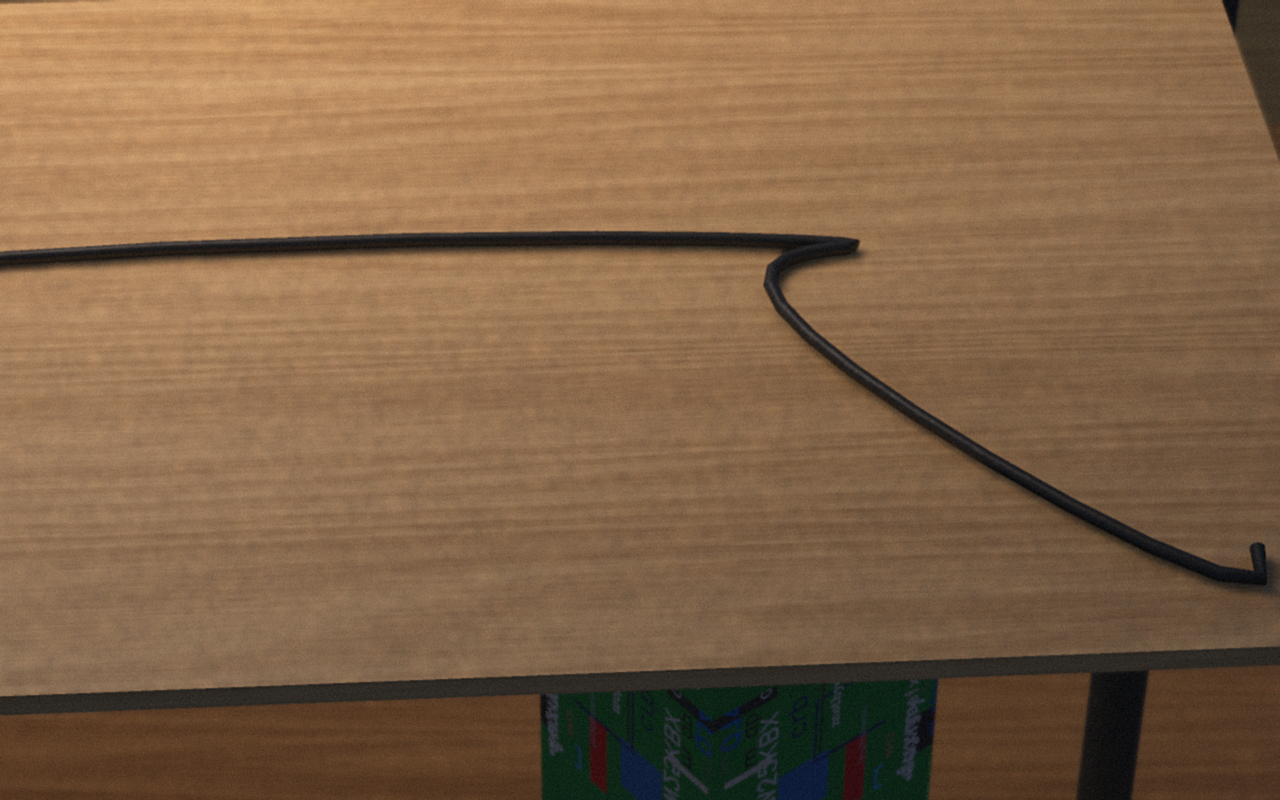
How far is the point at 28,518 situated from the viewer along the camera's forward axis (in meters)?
0.68

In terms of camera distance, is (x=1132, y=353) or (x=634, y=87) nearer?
(x=1132, y=353)

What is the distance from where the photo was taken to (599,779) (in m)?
0.88

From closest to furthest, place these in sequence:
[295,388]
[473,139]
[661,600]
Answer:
1. [661,600]
2. [295,388]
3. [473,139]

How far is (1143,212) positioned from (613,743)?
20.0 centimetres

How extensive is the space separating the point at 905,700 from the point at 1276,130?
522 mm

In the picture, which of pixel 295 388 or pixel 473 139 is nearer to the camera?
pixel 295 388

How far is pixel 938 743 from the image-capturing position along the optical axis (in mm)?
1063

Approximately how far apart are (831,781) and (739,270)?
0.17 metres

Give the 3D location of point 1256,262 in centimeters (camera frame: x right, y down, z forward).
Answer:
(13.5, -3.0, 75.2)

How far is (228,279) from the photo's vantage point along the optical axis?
745 mm

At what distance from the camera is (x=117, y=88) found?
0.80m

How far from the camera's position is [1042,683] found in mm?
1084

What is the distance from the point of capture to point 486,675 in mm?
649

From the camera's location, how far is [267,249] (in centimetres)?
75.1

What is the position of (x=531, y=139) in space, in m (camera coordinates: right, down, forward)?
(-0.025, -0.060, 0.787)

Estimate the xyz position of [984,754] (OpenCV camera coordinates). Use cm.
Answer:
(10.6, 10.9, 105.9)

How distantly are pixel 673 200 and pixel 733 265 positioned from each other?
0.03m

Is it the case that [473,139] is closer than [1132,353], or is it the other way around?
[1132,353]

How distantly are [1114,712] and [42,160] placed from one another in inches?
14.82

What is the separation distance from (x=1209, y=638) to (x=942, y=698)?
1.389ft

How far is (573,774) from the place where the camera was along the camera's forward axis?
2.917 ft

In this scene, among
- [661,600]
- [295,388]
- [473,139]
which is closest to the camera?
[661,600]
